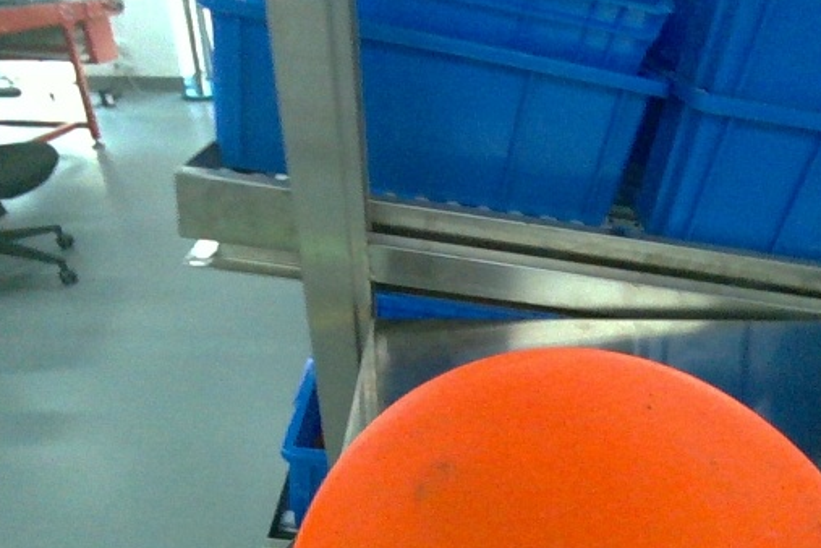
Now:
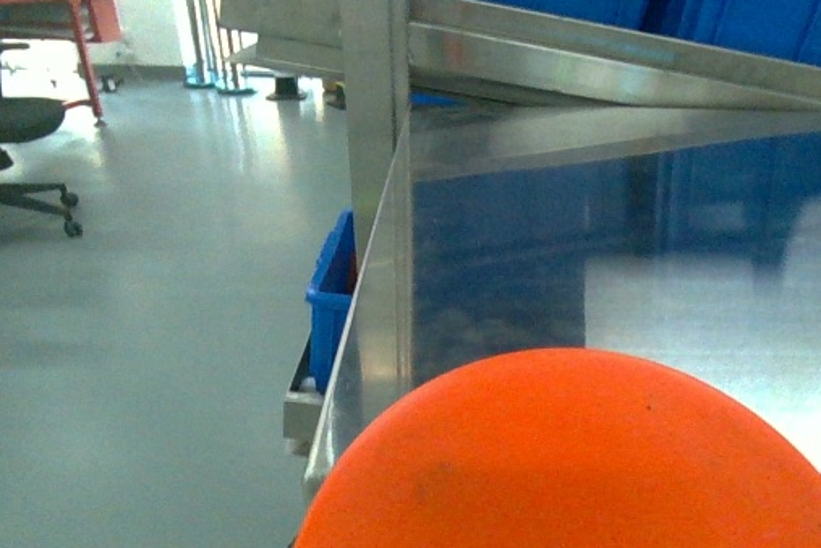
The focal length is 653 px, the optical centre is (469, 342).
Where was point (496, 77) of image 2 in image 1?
[460, 288]
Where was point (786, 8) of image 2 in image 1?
[762, 201]
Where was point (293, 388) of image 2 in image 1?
[273, 529]
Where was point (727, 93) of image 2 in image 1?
[699, 295]
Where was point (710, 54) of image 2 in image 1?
[682, 252]
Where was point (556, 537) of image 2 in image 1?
moved
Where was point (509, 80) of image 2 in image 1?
[473, 290]
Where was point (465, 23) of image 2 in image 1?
[429, 228]
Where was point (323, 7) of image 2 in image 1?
[282, 222]
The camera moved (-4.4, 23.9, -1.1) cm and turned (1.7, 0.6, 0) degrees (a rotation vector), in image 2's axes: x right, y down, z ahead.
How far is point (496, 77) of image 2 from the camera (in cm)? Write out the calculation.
In image 1: (460, 288)
Lens distortion: small
With the camera's turn undone = (460, 288) rotated by (-1.7, -0.6, 0) degrees = (453, 307)
Disparity in y = 307 - 77 = 230 px
Pixels from centre = 307 - 342 = -35 px
Depth = (focal length * move down - pixels from centre * move ahead) / disparity = (653 * 23.9 - (-35) * (-1.1)) / 230 = (15606.7 - 38.5) / 230 = 15568.2 / 230 = 67.7 cm
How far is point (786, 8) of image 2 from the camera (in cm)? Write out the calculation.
In image 1: (762, 201)
Lens distortion: small
With the camera's turn undone = (762, 201) rotated by (-1.7, -0.6, 0) degrees = (752, 222)
Disparity in y = 222 - 8 = 214 px
Pixels from centre = 222 - 342 = -120 px
Depth = (focal length * move down - pixels from centre * move ahead) / disparity = (653 * 23.9 - (-120) * (-1.1)) / 214 = (15606.7 - 132) / 214 = 15474.7 / 214 = 72.3 cm
